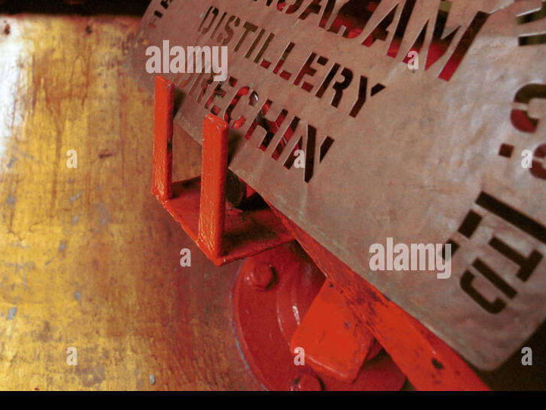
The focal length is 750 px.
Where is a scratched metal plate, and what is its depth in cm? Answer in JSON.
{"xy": [418, 63], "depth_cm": 63.5}
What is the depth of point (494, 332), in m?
0.535
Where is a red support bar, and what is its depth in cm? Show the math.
Pixel: (213, 184)
Edges: (211, 254), (215, 116)
Apparent size = √((215 - 211)² + (254 - 116)²) = 138 px
True size ≈ 13.7 cm
Depth = focal length · true size / apparent size = 750 · 13.7 / 138 = 74.5 cm
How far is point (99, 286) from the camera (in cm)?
100.6
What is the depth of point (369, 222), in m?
0.616
